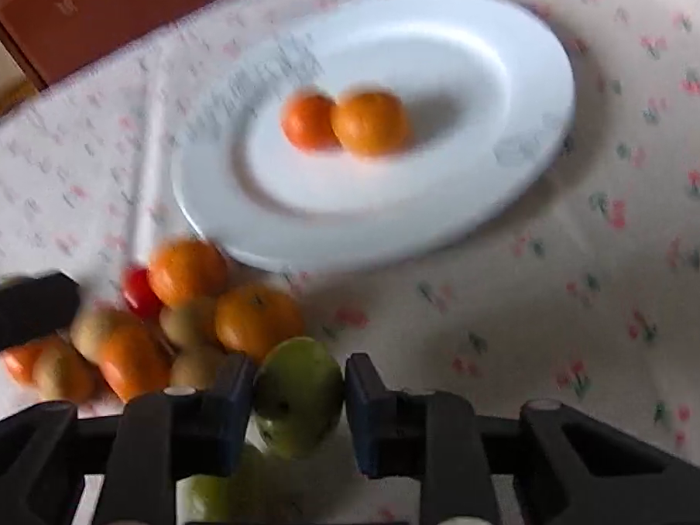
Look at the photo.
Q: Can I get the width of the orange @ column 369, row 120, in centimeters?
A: 3.5 centimeters
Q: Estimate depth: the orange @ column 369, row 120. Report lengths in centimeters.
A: 24.8 centimeters
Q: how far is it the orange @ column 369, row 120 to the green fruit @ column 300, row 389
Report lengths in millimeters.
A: 145 millimeters
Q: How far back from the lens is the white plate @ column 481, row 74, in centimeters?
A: 27.5 centimeters
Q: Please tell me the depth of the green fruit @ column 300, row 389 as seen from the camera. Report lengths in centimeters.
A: 13.5 centimeters
